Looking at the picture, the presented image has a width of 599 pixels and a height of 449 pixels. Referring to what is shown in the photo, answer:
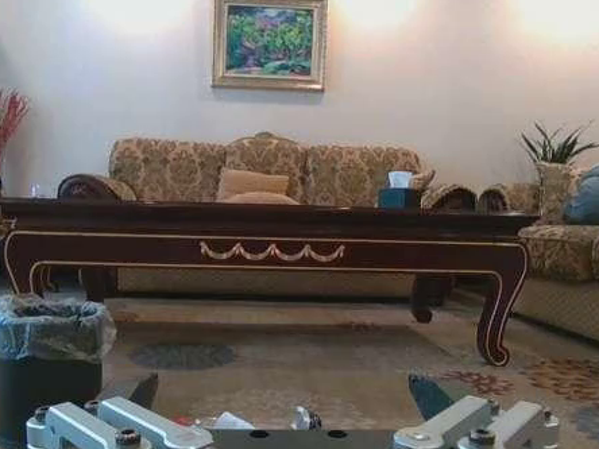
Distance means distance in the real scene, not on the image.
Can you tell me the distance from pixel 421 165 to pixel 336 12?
1.229 m

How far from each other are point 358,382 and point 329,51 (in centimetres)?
285.6

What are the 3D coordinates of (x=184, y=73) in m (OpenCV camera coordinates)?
(-0.809, -1.054, 3.719)

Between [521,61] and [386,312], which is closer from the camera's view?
[386,312]

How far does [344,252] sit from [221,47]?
8.277 feet

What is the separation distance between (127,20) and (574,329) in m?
3.292

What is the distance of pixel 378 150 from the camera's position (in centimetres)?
360.6

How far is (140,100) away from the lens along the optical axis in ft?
12.089

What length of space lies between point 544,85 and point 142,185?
116.42 inches

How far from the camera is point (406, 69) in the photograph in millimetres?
3907

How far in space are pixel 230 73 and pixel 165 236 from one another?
94.28 inches

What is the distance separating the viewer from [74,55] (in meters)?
3.623

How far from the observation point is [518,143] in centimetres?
401.7

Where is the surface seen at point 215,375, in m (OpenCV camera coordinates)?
(-0.251, 0.450, 1.534)

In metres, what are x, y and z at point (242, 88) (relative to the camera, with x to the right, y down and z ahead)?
(-0.408, -0.954, 3.768)

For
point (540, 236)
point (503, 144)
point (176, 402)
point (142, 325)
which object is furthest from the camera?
point (503, 144)

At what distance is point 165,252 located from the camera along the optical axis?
1629 mm

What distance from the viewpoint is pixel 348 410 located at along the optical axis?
1296mm

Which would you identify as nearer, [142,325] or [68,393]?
[68,393]

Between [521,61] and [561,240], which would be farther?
[521,61]

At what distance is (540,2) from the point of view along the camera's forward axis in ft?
13.211

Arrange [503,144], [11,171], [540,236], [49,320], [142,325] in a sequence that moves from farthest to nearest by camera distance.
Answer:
1. [503,144]
2. [11,171]
3. [540,236]
4. [142,325]
5. [49,320]

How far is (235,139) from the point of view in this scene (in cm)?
377.5
